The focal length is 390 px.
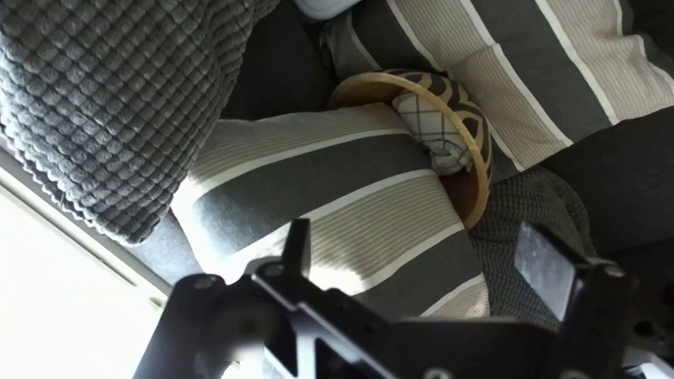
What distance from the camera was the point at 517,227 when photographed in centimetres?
73.1

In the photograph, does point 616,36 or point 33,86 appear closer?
point 33,86

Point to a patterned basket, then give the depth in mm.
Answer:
(477,137), 514 mm

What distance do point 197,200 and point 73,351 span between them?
0.399 metres

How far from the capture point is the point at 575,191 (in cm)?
87.3

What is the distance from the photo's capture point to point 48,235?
59.4cm

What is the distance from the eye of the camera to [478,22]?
0.558 meters

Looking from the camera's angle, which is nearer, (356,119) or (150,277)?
(356,119)

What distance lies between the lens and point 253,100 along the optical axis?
0.545 m

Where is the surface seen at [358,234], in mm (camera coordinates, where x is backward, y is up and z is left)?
(-404, -45, -19)

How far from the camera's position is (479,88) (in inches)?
24.21

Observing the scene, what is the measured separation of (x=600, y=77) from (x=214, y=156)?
1.817 feet

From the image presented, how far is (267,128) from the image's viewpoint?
45.8cm

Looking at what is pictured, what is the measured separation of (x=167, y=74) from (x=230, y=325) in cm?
26.2

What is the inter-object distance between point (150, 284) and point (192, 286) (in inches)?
27.00

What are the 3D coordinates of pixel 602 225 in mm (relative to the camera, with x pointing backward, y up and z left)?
(-922, -80, -626)

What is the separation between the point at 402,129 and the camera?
601 millimetres

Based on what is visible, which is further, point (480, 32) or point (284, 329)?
point (480, 32)
